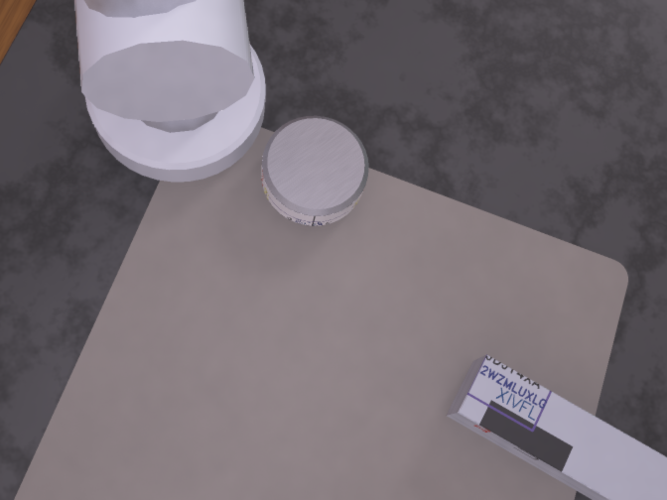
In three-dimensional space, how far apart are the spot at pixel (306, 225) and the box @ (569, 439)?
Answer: Roughly 26.1 cm.
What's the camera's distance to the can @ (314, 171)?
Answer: Roughly 61.2 cm.
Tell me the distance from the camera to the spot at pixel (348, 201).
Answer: Roughly 61.0 cm.
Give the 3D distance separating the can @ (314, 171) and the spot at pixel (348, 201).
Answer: Roughly 3.7 cm.
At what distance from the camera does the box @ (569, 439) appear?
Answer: Roughly 57.4 cm.
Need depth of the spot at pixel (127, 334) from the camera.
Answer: Roughly 59.8 cm.
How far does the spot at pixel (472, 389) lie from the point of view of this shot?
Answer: Roughly 57.6 cm.
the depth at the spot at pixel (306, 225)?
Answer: Roughly 63.6 cm.
